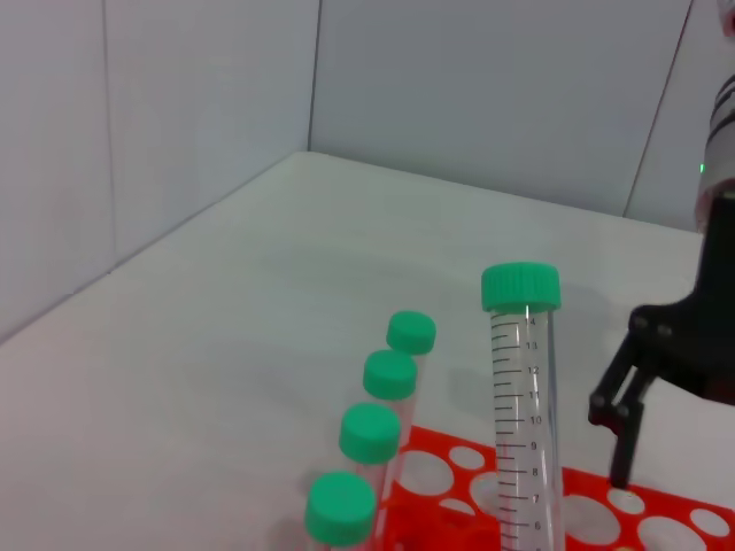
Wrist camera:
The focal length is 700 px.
Tell me how far into the scene the spot at pixel (240, 237) sits, measured from the camera. In cm, please. Leave out the unit.
Answer:
62.2
i need the depth for the spot at pixel (616, 90)
In cm, please. Leave out the unit.
Answer:
73.9
Estimate the camera's range to the spot at pixel (86, 296). In cm, please. Leave out the unit.
Answer:
50.4
Can you tell how far the spot at pixel (214, 373) is from the camera in cm? Leave out the unit.
Answer:
44.5
Report the depth value at the spot at pixel (47, 320). In cm, please. Leave out the unit.
Answer:
47.2
30 centimeters — is the spot at pixel (76, 352) closer than that to the camera?
Answer:
no
Tell me if the spot at pixel (283, 348) is beyond 40 centimeters from the camera.
Answer:
yes
